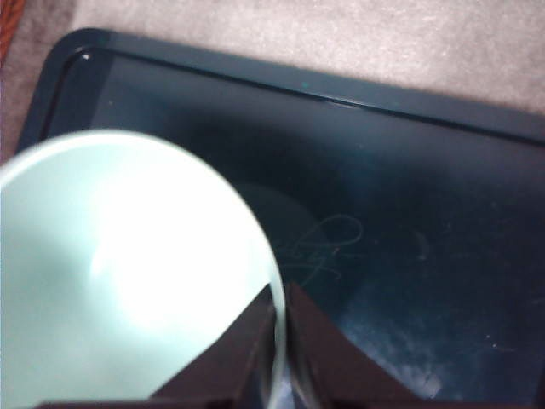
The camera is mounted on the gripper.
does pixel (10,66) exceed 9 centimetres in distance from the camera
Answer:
Yes.
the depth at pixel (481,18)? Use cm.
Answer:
Roughly 15.8 centimetres.
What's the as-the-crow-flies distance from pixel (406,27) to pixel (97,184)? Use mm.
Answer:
Roughly 140 millimetres.
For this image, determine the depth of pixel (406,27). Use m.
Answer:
Roughly 0.165 metres.
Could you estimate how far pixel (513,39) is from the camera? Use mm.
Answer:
Roughly 154 millimetres.
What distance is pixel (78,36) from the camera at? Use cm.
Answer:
Roughly 19.9 centimetres.
